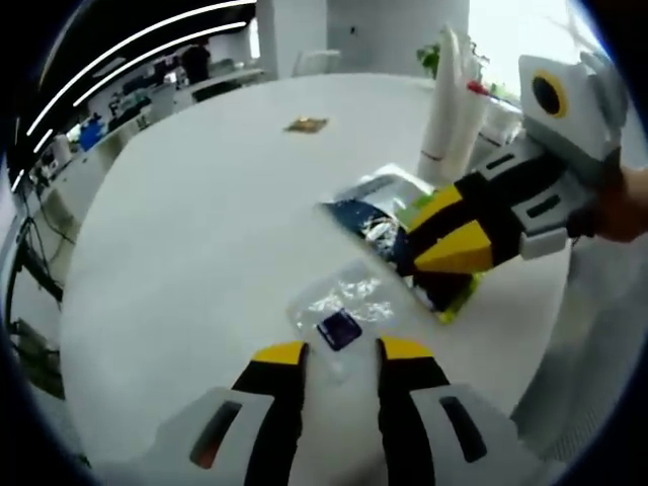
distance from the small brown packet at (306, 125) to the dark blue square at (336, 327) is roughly 34 cm
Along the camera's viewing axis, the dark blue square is 13 cm out.
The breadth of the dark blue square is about 2 cm.
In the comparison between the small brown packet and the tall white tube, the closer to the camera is the tall white tube.
